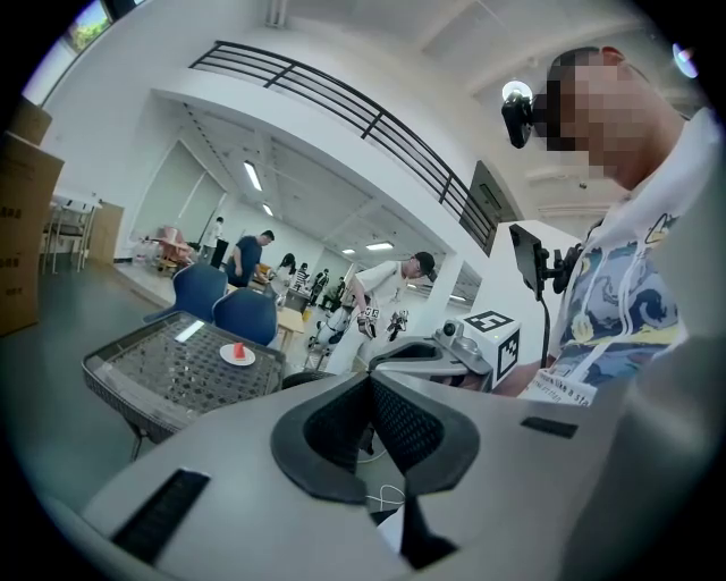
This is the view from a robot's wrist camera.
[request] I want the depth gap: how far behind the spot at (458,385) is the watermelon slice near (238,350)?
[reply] about 43.9 centimeters
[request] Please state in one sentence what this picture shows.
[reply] The picture is a fisheye view from a gripper in a large white indoor space, showing a dark table with a red item on a white plate and several people nearby.
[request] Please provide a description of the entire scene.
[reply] The scene is a bright, white-walled interior with an upper level bordered by a black railing. A dark table bearing a white plate with a red item stands on the left beside two blue chairs, and several people are standing in the background. On the right, a person with a pixelated face wears a head-mounted device and a patterned white top, near a white cube bearing black-and-white markers.
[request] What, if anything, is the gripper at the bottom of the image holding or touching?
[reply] It does not appear to be holding anything.
